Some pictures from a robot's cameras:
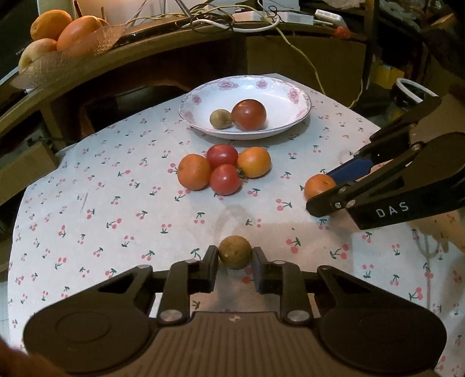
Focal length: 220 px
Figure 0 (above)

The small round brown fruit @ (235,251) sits 14.4 cm from the camera.
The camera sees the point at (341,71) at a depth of 49.0 cm.
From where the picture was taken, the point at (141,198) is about 22.0 cm away.
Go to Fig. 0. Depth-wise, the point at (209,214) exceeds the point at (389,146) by 5.9 cm.
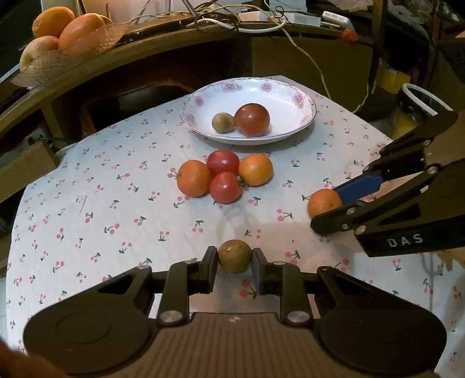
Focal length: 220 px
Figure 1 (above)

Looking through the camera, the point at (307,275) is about 9.5 cm away.
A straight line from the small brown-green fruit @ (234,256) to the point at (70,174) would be 28.5 cm long.
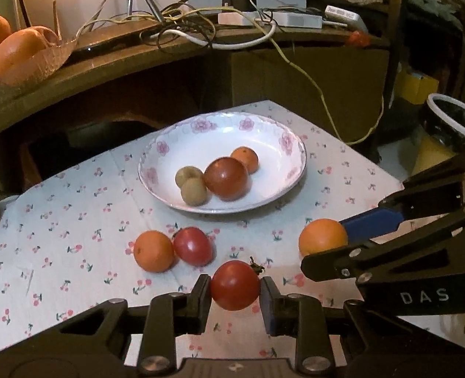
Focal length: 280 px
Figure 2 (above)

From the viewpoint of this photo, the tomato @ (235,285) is 13.9 cm away.
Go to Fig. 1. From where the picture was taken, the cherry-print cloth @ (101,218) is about 20.4 cm away.
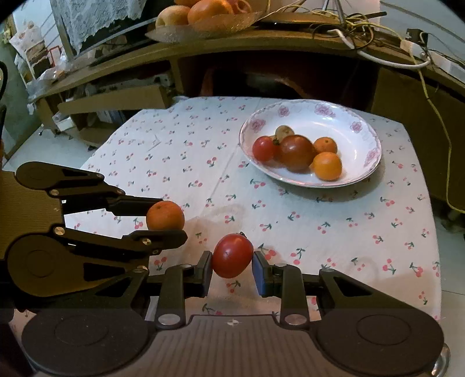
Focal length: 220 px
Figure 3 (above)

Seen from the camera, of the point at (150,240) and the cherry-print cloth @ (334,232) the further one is the cherry-print cloth @ (334,232).
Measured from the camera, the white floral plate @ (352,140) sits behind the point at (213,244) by 4.3 cm.
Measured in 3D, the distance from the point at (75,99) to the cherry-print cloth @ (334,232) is 89.0 cm.
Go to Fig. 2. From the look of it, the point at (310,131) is 38.6 cm from the camera.
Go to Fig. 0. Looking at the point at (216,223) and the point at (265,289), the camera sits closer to the point at (265,289).
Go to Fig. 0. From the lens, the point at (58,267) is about 16.4 cm away.
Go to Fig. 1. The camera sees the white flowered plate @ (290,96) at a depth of 29.8 cm.
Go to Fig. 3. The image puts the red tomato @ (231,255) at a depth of 13.3 cm.
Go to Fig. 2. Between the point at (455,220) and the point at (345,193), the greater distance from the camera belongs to the point at (345,193).
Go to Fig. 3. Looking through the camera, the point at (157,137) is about 35.7 cm away.
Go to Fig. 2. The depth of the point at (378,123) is 69.3 cm.
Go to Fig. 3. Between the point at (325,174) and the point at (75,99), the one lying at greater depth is the point at (75,99).
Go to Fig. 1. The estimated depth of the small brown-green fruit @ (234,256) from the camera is 14.3 cm.
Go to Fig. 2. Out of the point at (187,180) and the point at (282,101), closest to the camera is the point at (187,180).
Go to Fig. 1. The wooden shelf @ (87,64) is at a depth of 22.1 cm.
